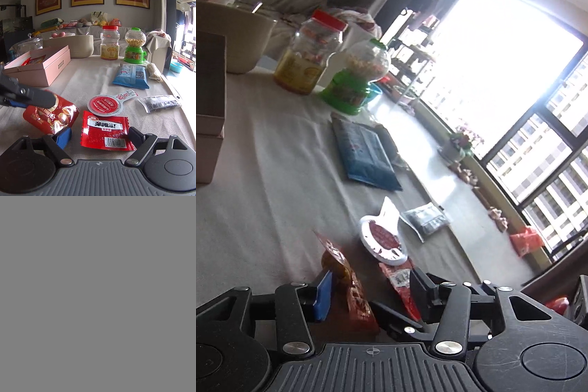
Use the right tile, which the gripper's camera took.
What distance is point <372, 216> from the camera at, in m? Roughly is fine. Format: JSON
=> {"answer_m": 0.3}
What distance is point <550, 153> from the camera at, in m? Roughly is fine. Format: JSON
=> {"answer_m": 2.3}
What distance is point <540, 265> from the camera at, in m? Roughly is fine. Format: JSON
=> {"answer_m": 2.1}
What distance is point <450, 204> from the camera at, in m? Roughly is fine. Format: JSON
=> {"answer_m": 2.0}
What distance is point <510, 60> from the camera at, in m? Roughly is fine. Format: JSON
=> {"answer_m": 2.4}
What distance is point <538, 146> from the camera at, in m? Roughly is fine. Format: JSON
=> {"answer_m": 2.4}
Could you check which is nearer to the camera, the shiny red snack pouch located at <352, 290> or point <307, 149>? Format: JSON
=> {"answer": "shiny red snack pouch located at <352, 290>"}
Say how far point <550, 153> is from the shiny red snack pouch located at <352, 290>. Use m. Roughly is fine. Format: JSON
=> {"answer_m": 2.8}
